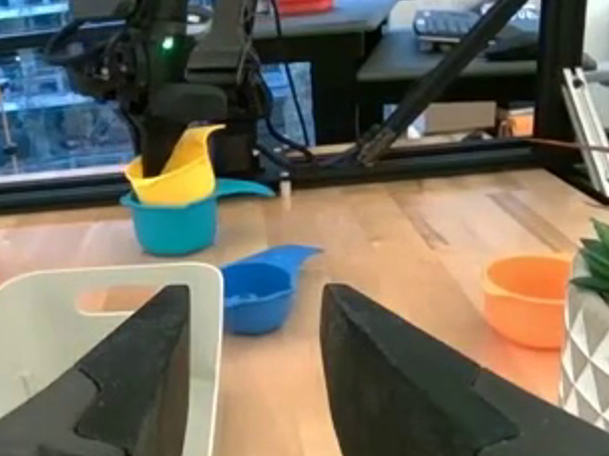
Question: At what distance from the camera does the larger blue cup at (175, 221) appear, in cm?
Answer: approx. 58.8 cm

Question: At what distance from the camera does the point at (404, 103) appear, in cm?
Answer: approx. 76.6 cm

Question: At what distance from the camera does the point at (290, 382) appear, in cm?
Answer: approx. 42.8 cm

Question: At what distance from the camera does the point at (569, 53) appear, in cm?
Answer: approx. 75.6 cm

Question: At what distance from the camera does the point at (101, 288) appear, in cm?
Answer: approx. 41.0 cm

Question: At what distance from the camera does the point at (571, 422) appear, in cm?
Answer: approx. 6.9 cm

